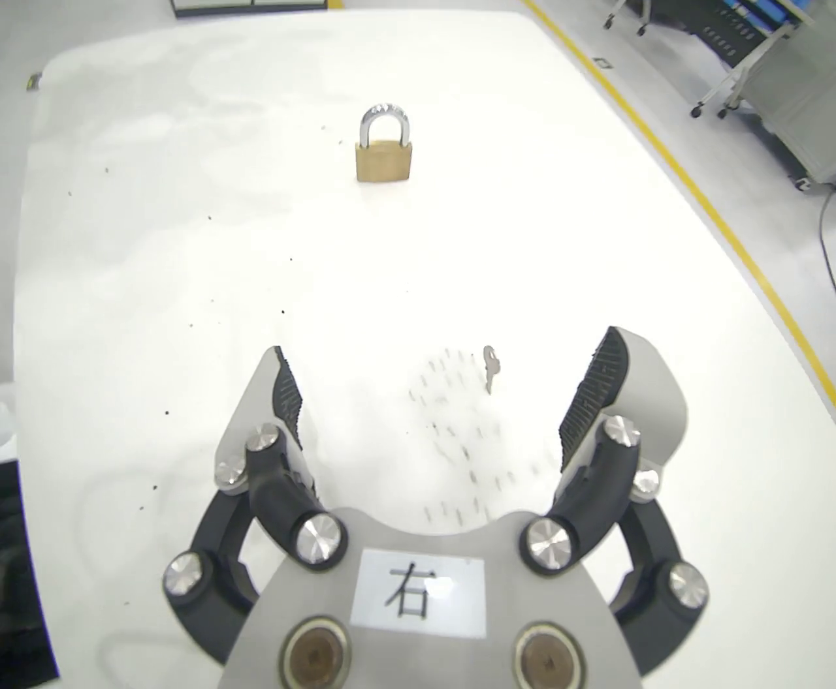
Q: The brass padlock — how wide is it in reality?
A: 43 mm
Q: Checking: how far is the small key from my camera right now?
A: 219 mm
Q: Report the point-to-point distance between the small key @ (488, 367) and the brass padlock @ (385, 153).
A: 184 mm
